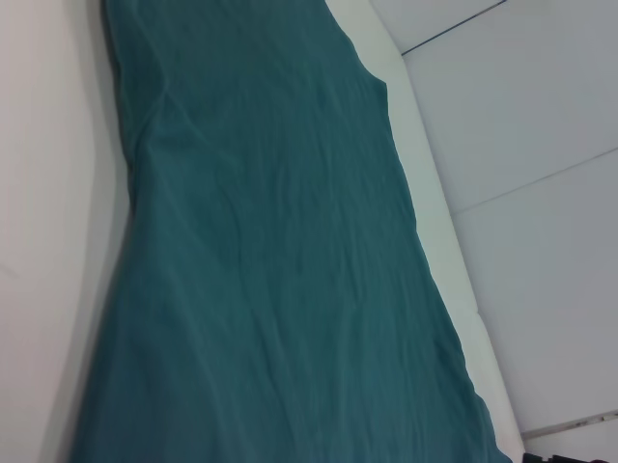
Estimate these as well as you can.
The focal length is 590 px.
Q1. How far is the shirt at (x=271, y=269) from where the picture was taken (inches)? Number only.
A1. 13.9

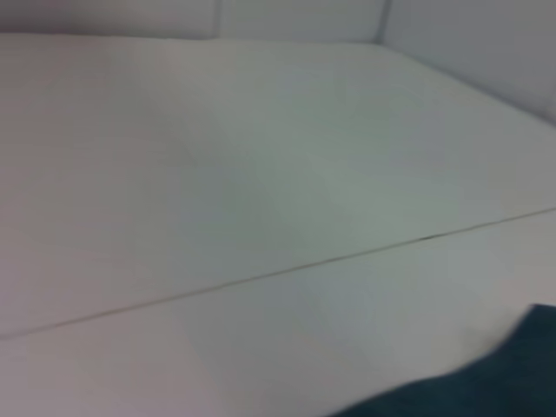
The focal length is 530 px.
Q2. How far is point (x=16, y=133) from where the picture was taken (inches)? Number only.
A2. 19.2

